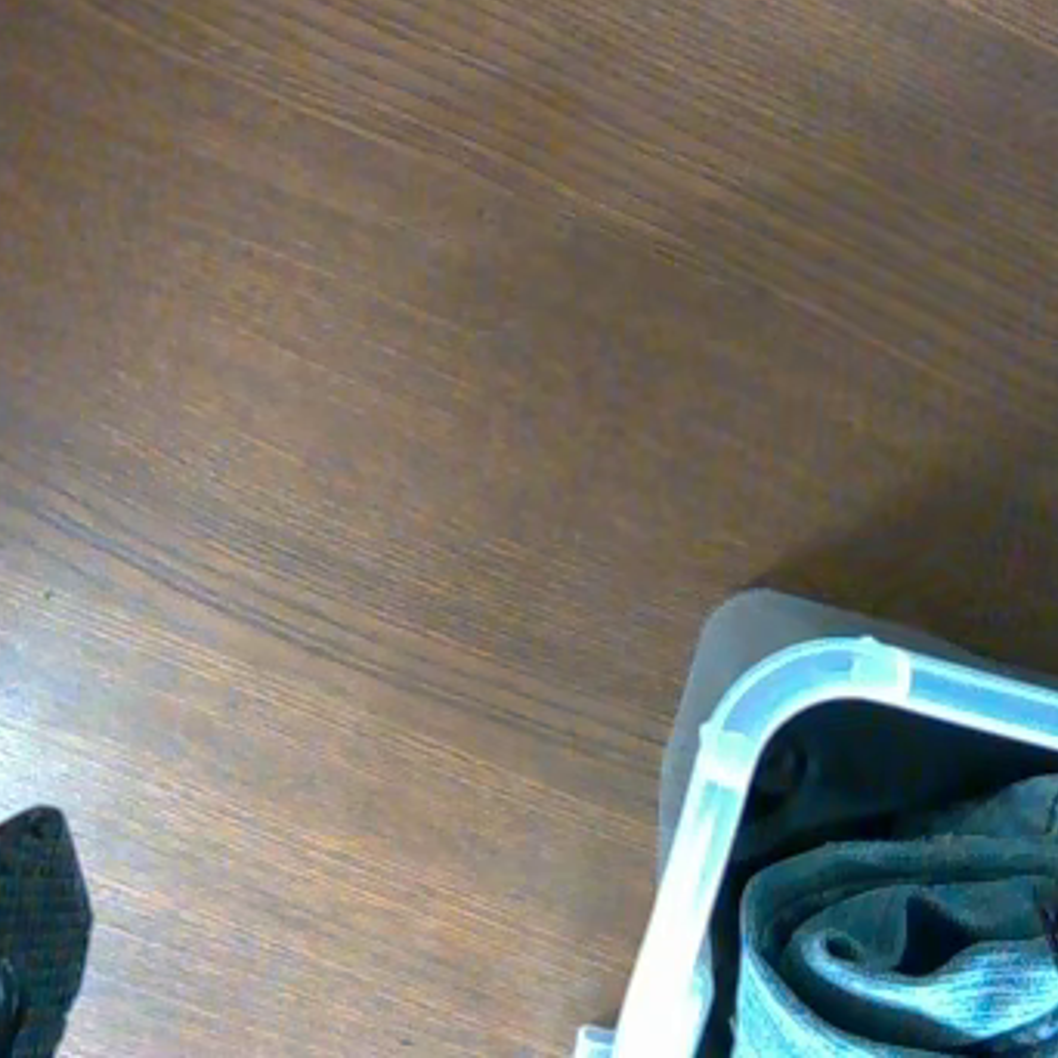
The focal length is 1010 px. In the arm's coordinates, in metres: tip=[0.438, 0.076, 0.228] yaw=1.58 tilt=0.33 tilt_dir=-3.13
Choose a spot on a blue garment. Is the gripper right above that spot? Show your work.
Blue garment: pixel (895, 948)
Going straight down, the gripper lands at: (577, 515)
Error right in the picture ≈ 0.068 m
Error up in the picture ≈ -0.075 m
Picture right, in the arm's axes = (cos(yaw), sin(yaw)) = (cos(1.58), sin(1.58)) = (-0.009, 1.000)
Picture up, in the arm's axes = (-sin(yaw), cos(yaw)) = (-1.000, -0.009)
Move = error right × picture right + error up × picture up = 0.068 × (-0.009, 1.000) + (-0.075) × (-1.000, -0.009) = (0.074, 0.069) m
Goal = tip + move = (0.438, 0.076) + (0.074, 0.069) = (0.512, 0.145) m
Length of the move = √(0.074² + 0.069²) = 0.101 m
Lined up (within 0.02 m)? 0.101 ≥ 0.02, so no
